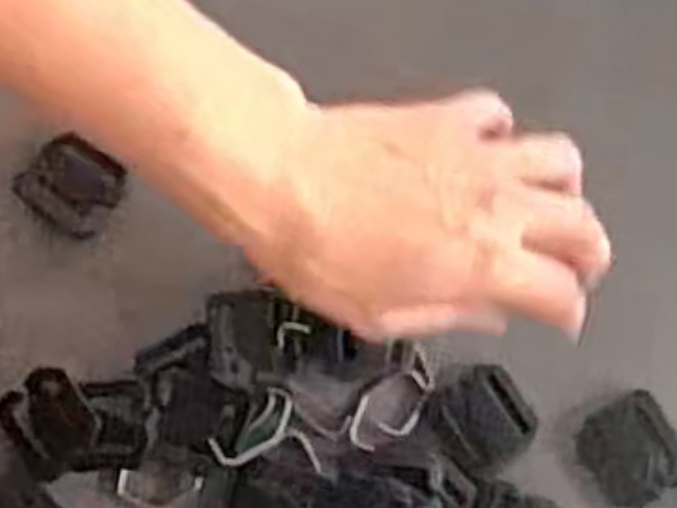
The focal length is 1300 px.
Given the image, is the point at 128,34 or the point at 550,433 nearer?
the point at 128,34

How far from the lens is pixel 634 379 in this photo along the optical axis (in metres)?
0.504

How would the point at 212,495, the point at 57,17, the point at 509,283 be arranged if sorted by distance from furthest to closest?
the point at 212,495, the point at 509,283, the point at 57,17

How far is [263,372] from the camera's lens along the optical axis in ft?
1.652

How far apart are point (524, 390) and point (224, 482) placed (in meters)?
0.122

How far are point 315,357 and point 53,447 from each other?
108 mm

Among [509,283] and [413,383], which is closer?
[509,283]

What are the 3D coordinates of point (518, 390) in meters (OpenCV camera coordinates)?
(0.070, 0.053, 0.501)

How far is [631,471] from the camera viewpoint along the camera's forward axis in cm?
49.6

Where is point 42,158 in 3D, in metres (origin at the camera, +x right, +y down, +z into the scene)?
(-0.121, -0.039, 0.534)

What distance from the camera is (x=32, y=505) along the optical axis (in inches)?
19.75

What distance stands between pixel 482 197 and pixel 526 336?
0.405ft

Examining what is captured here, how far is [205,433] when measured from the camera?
50.1 centimetres

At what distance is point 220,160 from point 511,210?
10.1cm

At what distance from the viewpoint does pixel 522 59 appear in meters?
0.560

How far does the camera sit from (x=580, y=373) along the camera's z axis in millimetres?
506

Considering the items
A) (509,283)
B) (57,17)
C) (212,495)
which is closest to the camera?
(57,17)

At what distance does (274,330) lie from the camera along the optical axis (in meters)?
0.503

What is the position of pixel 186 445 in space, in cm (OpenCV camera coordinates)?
(-5.9, 7.4, 50.1)

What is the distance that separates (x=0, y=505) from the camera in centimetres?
50.4

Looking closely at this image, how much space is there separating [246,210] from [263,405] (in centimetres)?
15.7

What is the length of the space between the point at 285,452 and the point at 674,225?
18.0cm

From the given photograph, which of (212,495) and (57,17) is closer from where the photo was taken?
(57,17)
